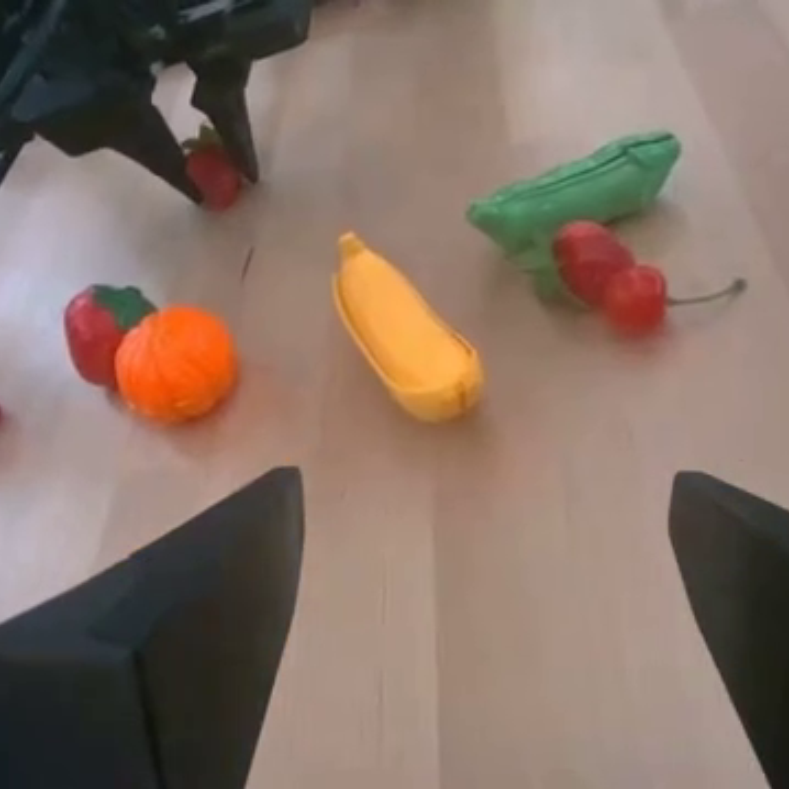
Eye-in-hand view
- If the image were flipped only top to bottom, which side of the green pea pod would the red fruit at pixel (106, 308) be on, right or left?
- Left
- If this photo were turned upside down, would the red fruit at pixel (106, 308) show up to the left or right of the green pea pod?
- Right
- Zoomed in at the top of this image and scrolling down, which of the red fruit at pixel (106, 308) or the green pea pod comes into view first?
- The green pea pod
